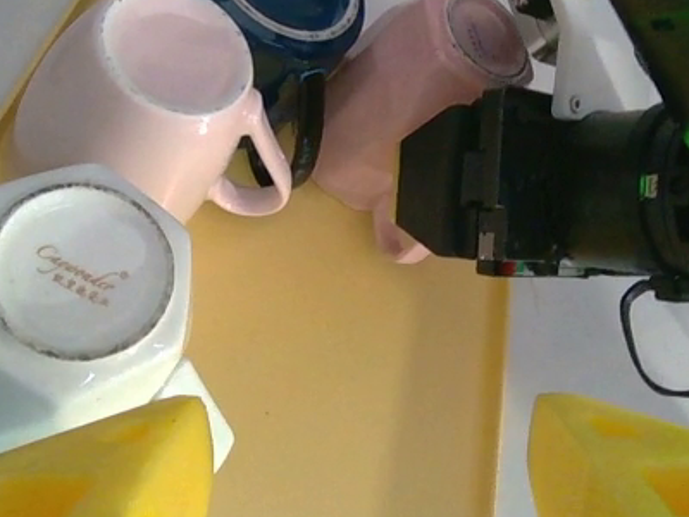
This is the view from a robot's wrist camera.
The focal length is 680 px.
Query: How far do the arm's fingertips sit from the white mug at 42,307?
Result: Roughly 10.4 cm.
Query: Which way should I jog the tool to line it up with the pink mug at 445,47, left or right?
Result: Right for the pink mug at 445,47.
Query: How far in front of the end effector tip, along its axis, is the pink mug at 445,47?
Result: 21.2 cm along the approach axis.
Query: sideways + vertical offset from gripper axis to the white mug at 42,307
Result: The in-plane displacement from the gripper axis to the white mug at 42,307 amounts to 7.9 cm to the left and 2.7 cm down.
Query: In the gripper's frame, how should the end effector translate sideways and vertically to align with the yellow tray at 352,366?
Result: Go 0.6 cm to the left and 15.0 cm down.
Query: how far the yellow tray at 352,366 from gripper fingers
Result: 23.7 cm from the fingertips.
